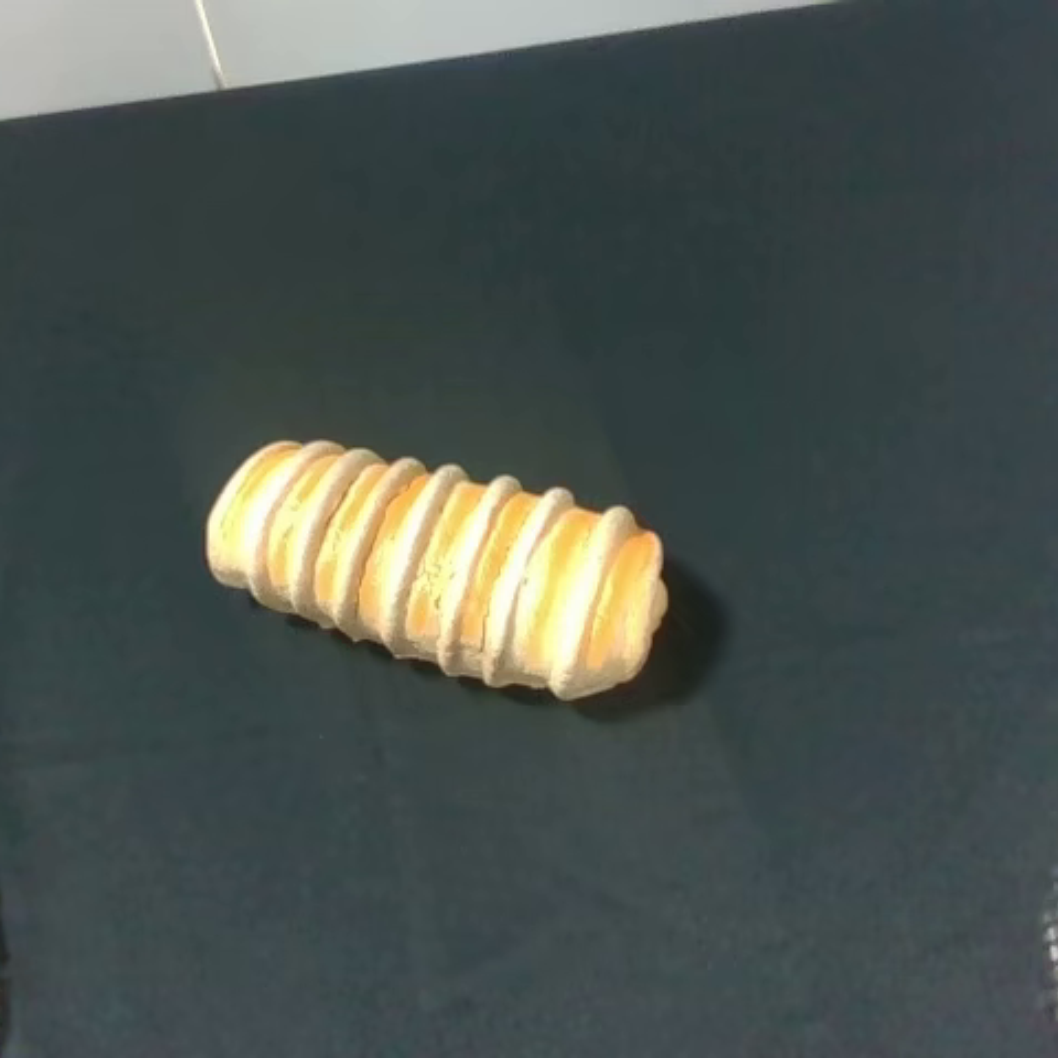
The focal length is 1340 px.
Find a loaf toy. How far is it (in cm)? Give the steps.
Position in the image: (497, 583)
Endpoints: (210, 511), (660, 619)
Span in the image = √((660 − 210)² + (619 − 511)²) = 463 px
Actual span ≈ 14.6 cm
Depth = focal length × actual span ÷ span in the image = 1340 × 14.6 ÷ 463 = 42.3 cm
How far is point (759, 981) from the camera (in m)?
0.36
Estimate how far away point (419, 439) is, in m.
0.48
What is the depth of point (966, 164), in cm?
56.8
